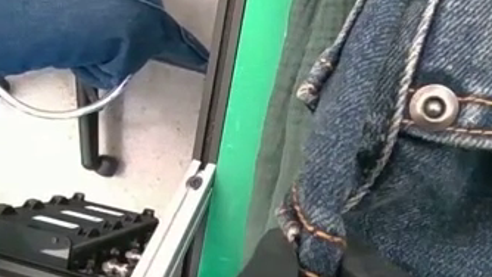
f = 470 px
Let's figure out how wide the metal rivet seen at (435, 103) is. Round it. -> 1 cm
